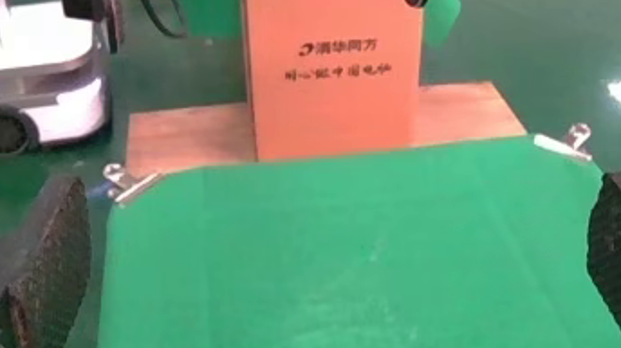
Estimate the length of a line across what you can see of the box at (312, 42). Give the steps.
Real span ~ 38.5 cm
Opposite edges: (247, 47), (421, 36)
Span in pixels = sqrt((421 - 247)**2 + (47 - 36)**2) = 174 px
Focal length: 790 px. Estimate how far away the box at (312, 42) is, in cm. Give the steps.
Depth = focal length * real span / span in pixels = 790 * 38.5 / 174 = 174.8 cm
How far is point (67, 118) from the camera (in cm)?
216.1
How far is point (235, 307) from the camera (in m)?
0.770
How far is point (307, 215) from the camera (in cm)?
88.8
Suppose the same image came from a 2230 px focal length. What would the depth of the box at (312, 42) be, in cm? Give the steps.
Depth = focal length * real span / span in pixels = 2230 * 38.5 / 174 = 493.4 cm
